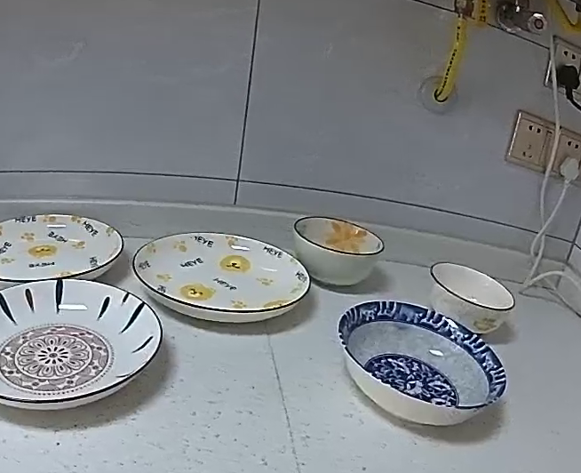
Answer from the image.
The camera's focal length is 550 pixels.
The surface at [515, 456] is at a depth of 0.466 metres.
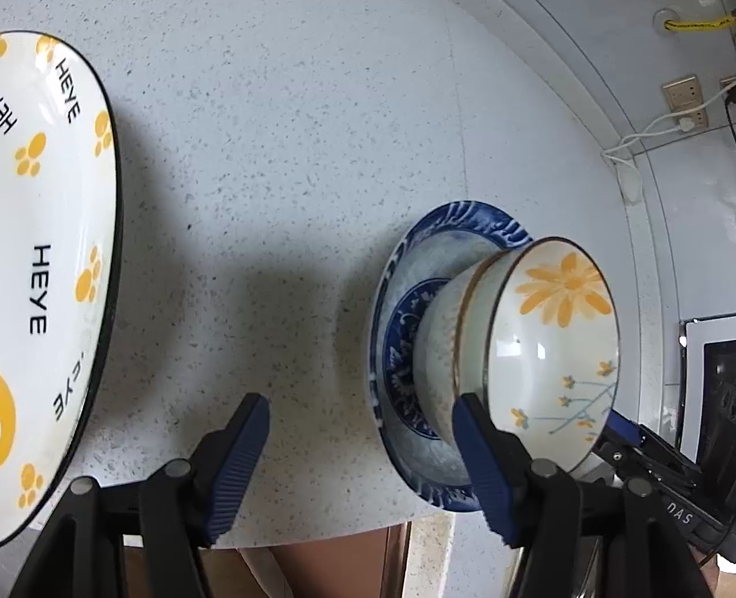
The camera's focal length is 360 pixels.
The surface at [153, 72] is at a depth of 0.140 metres.
